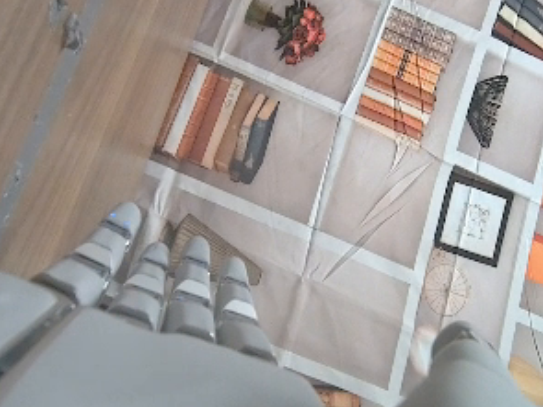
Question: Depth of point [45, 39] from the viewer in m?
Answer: 0.214 m

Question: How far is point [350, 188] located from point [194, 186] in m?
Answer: 0.210 m

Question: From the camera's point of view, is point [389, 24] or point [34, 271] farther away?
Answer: Point [389, 24]

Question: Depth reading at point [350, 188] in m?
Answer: 0.564 m

